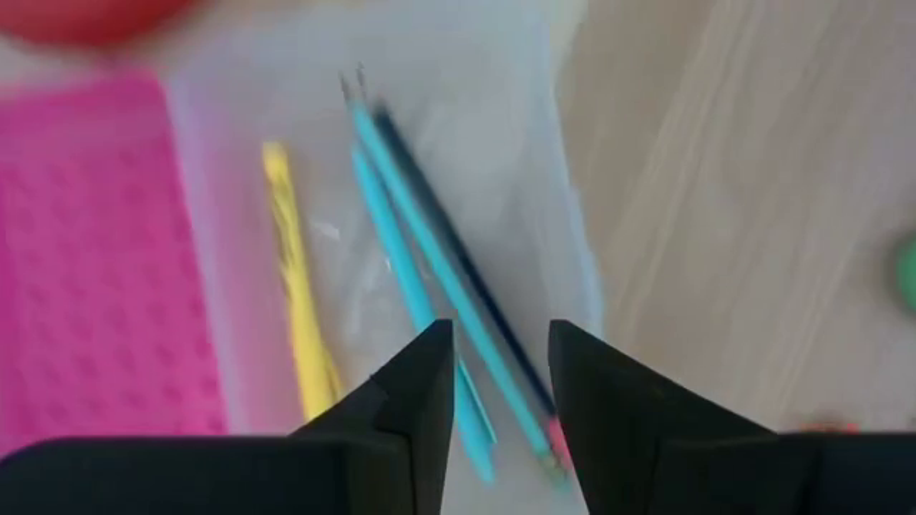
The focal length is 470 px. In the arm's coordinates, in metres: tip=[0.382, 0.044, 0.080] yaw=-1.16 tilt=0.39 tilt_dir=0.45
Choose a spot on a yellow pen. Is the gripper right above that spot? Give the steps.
Yellow pen: pixel (298, 292)
Going straight down, the gripper lands at: (491, 317)
Error right in the picture ≈ -0.076 m
Error up in the picture ≈ 0.010 m
Picture right, in the arm's axes = (cos(yaw), sin(yaw)) = (cos(-1.16), sin(-1.16)) = (0.399, -0.917)
Picture up, in the arm's axes = (-sin(yaw), cos(yaw)) = (0.917, 0.399)
Move = error right * picture right + error up * picture up = -0.076 * (0.399, -0.917) + 0.010 * (0.917, 0.399) = (-0.021, 0.074) m
Target = tip + move = (0.382, 0.044) + (-0.021, 0.074) = (0.361, 0.118) m
Length of the move = sqrt((-0.021)^2 + 0.074^2) = 0.077 m
Lined up (within 0.02 m)? 0.077 >= 0.02, so no
